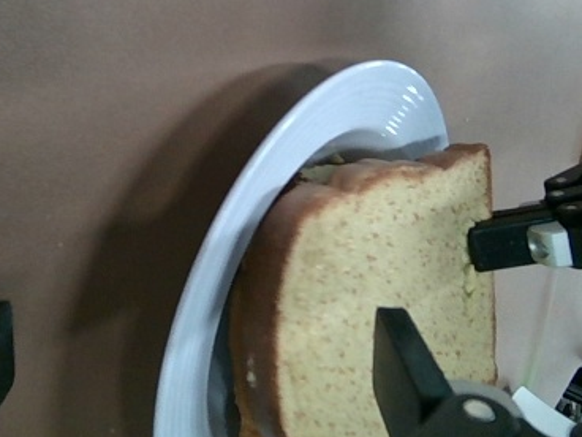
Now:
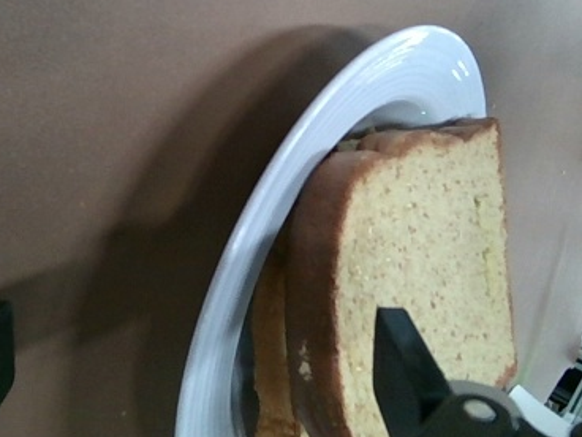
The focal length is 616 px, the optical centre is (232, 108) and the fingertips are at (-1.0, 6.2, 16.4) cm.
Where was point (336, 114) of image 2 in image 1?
[292, 146]
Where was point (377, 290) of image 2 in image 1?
[325, 314]
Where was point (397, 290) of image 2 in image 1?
[350, 313]
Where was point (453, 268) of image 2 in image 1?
[420, 291]
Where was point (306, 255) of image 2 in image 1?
[256, 280]
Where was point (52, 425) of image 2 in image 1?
[46, 421]
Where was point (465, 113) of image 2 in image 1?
[432, 135]
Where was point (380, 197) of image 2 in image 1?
[334, 230]
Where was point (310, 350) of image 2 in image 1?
[255, 362]
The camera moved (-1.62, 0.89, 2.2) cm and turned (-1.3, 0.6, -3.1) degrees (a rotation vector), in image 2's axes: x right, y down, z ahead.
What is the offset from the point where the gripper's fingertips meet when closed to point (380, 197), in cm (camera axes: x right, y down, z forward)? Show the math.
In image 1: (334, 230)
Lens distortion: small
With the camera's turn undone = (334, 230) rotated by (1.3, -0.6, 3.1) degrees = (321, 220)
Parallax in x = 321 − 380 = -59 px
Pixels from centre = 321 − 232 = 89 px
Depth = (focal length × move right − pixels from centre × move ahead) / parallax = (616 × (-1.62) − 89 × 2.2) / (-59) = (-997.92 − 195.8) / (-59) = -1193.72 / (-59) = 20.2 cm
Right of the camera = (x − centre x) × depth / focal length = (380 − 232) × 20.2 / 616 = 4.9 cm
Down from the camera = (y − centre y) × depth / focal length = (197 − 108) × 20.2 / 616 = 2.9 cm
Offset = (right, down, depth) − fingertips = (4.9, 2.9, 20.2) − (-1.0, 6.2, 16.4) = (5.9, -3.3, 3.8) cm
Between the fingers? no
